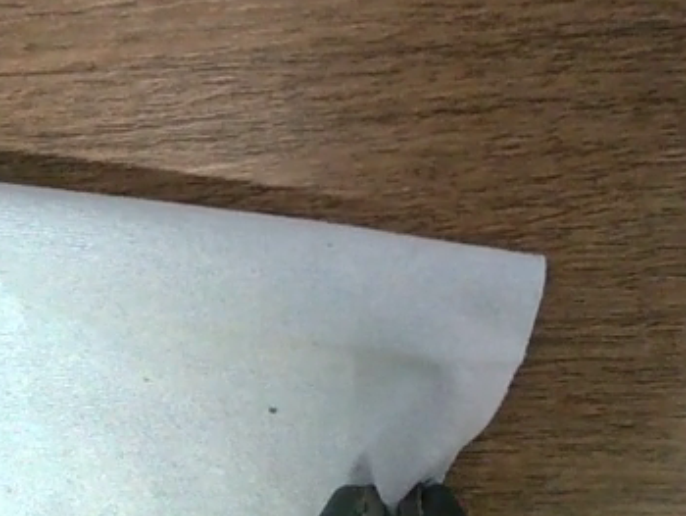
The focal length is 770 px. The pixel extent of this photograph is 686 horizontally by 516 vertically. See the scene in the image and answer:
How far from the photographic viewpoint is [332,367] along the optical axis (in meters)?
0.090

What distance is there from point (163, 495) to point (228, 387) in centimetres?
1.9

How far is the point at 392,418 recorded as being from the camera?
9.1cm

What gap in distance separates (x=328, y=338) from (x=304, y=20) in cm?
3.6

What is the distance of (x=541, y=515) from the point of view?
0.305 ft

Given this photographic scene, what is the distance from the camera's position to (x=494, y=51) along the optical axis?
7.9 cm

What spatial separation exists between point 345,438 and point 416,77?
0.142 ft

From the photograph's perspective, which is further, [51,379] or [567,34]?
[51,379]

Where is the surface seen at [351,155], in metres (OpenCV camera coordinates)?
(0.001, -0.011, 0.084)

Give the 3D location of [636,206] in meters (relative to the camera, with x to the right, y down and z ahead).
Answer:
(0.031, -0.005, 0.080)

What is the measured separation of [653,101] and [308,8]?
1.46 inches

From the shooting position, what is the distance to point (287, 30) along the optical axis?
0.269 ft

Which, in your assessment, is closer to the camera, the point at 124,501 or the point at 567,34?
the point at 567,34

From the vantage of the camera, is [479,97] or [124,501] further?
[124,501]

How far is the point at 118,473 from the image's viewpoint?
101 millimetres

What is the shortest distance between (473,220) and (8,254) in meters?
0.056

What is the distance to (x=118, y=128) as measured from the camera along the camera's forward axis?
89 mm

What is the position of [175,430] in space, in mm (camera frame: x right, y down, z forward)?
(-21, 22, 97)

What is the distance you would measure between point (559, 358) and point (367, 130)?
3.4cm

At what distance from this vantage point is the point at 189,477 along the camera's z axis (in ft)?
0.325

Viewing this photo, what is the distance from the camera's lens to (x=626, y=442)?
0.289ft
